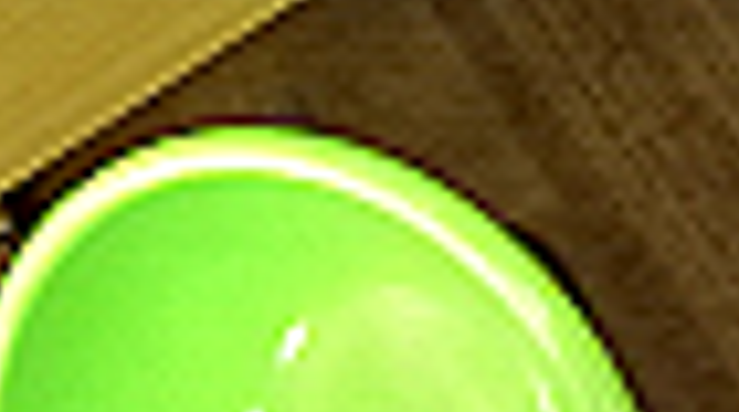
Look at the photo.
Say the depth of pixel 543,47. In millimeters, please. Roughly 909 millimeters
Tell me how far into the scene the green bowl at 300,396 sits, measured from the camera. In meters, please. Roughly 0.200 meters
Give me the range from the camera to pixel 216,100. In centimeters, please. Roughly 106.7 centimeters
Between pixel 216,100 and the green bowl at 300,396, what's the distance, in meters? Roughly 0.893 meters
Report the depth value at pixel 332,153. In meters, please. Roughly 0.174 meters
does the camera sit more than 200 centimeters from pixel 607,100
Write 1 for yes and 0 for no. 0
